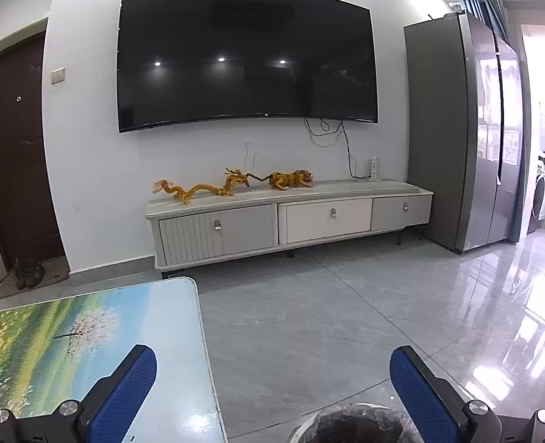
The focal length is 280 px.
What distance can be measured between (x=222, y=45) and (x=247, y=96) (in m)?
0.340

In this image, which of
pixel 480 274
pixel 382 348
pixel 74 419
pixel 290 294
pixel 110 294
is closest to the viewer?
pixel 74 419

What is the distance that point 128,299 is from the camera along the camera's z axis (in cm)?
43.1

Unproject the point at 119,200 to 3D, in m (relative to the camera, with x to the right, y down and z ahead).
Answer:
(-0.846, -0.148, 1.403)

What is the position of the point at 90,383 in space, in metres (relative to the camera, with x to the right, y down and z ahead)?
(-0.228, 0.187, 0.248)

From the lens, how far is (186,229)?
128.1 centimetres

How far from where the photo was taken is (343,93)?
1612 millimetres

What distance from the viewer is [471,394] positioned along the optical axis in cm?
61.6

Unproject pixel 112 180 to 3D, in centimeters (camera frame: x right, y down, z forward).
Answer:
(-87.2, -25.8, 135.9)

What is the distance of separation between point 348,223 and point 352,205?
10.6 centimetres

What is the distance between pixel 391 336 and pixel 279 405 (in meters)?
0.528

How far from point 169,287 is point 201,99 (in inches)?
46.54

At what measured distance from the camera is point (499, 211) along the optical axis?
170.1cm

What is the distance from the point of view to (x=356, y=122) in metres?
1.780

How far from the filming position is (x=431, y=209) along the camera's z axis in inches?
72.94

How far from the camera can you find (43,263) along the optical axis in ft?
5.623

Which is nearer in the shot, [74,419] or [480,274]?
[74,419]

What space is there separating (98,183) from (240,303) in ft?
3.347

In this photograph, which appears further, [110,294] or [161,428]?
[110,294]

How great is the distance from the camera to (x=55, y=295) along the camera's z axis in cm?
128.1

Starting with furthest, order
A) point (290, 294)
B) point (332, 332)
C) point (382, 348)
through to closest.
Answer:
point (290, 294), point (332, 332), point (382, 348)

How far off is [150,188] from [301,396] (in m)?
1.275

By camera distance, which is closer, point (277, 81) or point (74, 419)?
point (74, 419)
